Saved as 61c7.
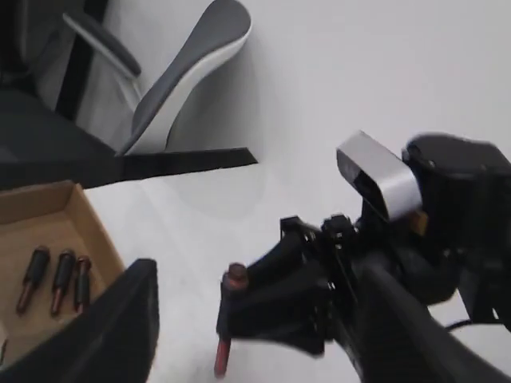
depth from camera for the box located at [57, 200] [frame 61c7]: Approximately 475 millimetres
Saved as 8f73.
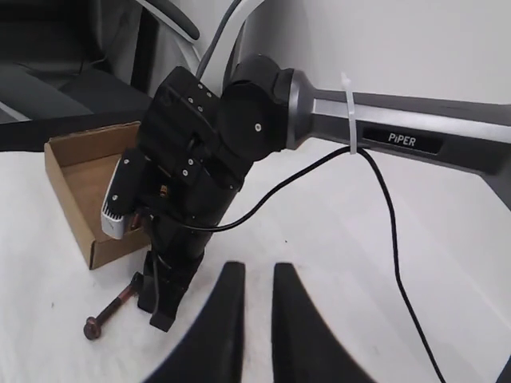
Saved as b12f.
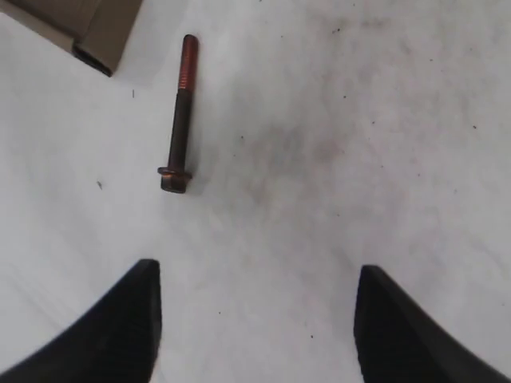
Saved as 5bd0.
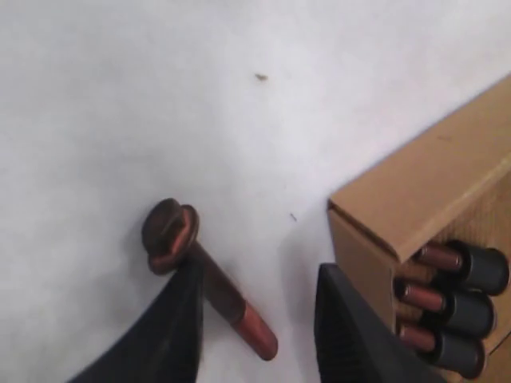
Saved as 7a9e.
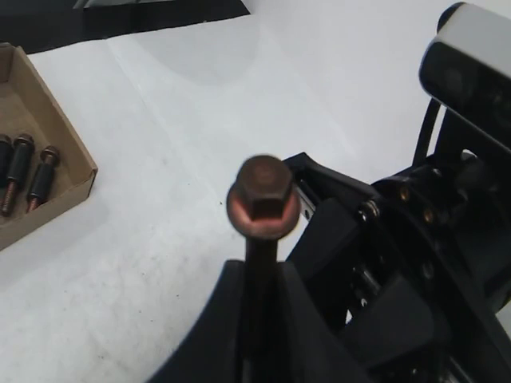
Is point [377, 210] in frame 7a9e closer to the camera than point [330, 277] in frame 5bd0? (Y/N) N
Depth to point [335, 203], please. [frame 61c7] Approximately 702 millimetres
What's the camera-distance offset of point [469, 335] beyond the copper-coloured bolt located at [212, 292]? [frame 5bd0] Approximately 53 millimetres
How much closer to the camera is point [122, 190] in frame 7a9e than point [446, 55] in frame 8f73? 203 millimetres
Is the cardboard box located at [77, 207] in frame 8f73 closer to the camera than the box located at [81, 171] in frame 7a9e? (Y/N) N
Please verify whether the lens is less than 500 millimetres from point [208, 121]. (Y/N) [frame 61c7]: N
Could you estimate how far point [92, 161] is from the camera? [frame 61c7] Approximately 609 millimetres
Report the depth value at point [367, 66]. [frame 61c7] Approximately 623 millimetres
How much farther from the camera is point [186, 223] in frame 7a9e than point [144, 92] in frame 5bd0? 314 millimetres
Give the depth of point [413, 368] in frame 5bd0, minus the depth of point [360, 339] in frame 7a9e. -63 millimetres
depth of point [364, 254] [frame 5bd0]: Approximately 124 millimetres
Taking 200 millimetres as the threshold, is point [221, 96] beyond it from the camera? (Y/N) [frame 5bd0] N
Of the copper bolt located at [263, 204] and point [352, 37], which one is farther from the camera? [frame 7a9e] Point [352, 37]
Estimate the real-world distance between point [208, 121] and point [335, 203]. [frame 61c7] Approximately 353 millimetres
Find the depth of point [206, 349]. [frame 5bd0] Approximately 139 millimetres
